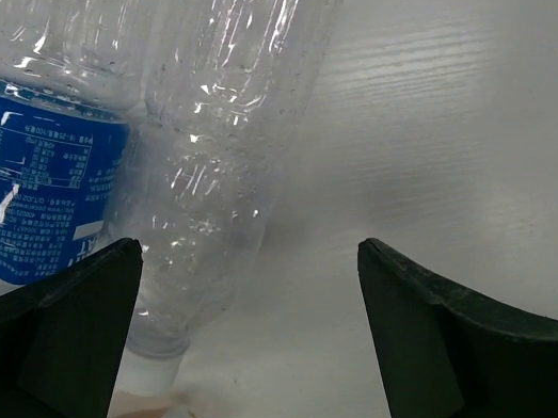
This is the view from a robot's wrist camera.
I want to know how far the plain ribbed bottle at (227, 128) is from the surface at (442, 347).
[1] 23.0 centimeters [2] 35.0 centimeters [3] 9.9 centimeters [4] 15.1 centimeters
4
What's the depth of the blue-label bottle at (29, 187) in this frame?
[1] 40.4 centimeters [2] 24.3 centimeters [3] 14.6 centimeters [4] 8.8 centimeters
3
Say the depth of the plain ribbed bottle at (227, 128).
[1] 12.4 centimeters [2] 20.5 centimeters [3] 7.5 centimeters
2
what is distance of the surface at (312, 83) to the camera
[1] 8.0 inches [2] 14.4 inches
1
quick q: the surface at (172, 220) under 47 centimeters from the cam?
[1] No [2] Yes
2
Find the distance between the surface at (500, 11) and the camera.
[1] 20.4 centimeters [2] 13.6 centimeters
1
